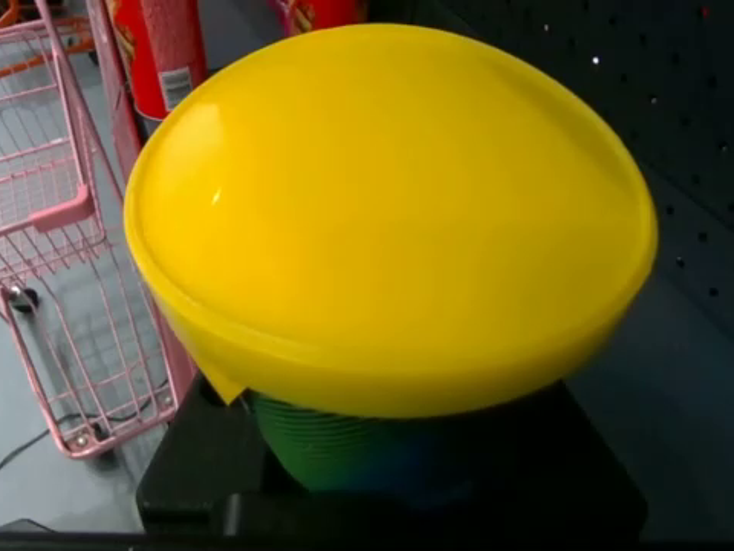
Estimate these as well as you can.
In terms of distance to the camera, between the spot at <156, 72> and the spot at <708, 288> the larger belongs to the spot at <156, 72>.
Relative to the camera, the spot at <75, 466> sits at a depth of 1.028 meters.
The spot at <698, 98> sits 0.285 meters from the camera.
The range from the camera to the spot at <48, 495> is 0.994 meters.
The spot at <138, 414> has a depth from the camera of 1.063 meters.
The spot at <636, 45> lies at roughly 0.306 meters from the camera.
